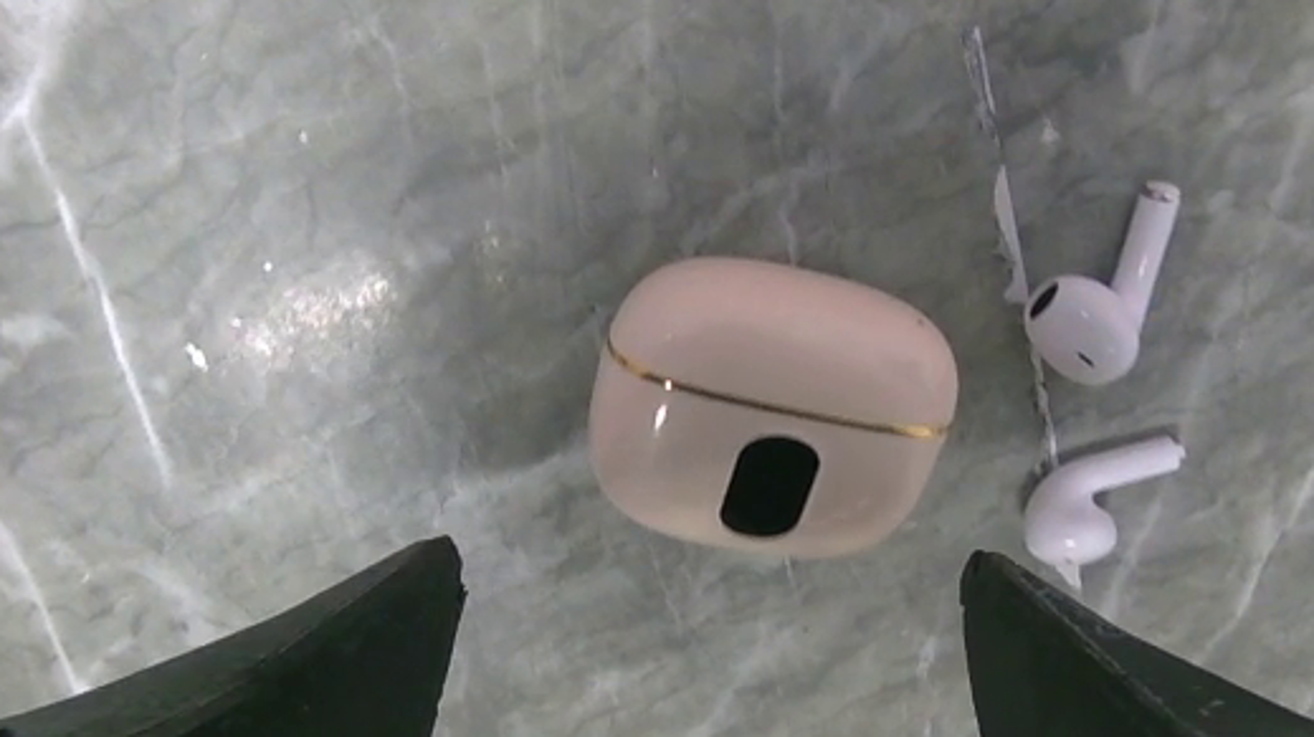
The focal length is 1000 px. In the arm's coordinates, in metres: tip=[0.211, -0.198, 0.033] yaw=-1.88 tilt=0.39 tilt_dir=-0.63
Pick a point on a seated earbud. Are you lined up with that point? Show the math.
Seated earbud: at (1087, 322)
Where the gripper would land: (707, 553)
Error right in the picture ≈ 0.059 m
Error up in the picture ≈ 0.032 m
Picture right, in the arm's axes = (cos(yaw), sin(yaw)) = (cos(-1.88), sin(-1.88)) = (-0.304, -0.953)
Picture up, in the arm's axes = (-sin(yaw), cos(yaw)) = (0.953, -0.304)
Move = error right · picture right + error up · picture up = 0.059 · (-0.304, -0.953) + 0.032 · (0.953, -0.304) = (0.013, -0.066) m
New position = tip + move = (0.211, -0.198) + (0.013, -0.066) = (0.224, -0.264) m
Length of the move = √(0.013² + (-0.066)²) = 0.067 m
Lined up (within 0.02 m)? 0.067 ≥ 0.02, so no
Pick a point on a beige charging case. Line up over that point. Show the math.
Beige charging case: at (770, 411)
Where the gripper would land: (707, 553)
Error right in the picture ≈ 0.009 m
Error up in the picture ≈ 0.025 m
Picture right, in the arm's axes = (cos(yaw), sin(yaw)) = (cos(-1.88), sin(-1.88)) = (-0.304, -0.953)
Picture up, in the arm's axes = (-sin(yaw), cos(yaw)) = (0.953, -0.304)
Move = error right · picture right + error up · picture up = 0.009 · (-0.304, -0.953) + 0.025 · (0.953, -0.304) = (0.021, -0.016) m
New position = tip + move = (0.211, -0.198) + (0.021, -0.016) = (0.232, -0.214) m
Length of the move = √(0.021² + (-0.016)²) = 0.026 m
Lined up to begin with (within 0.02 m)? 0.026 ≥ 0.02, so no
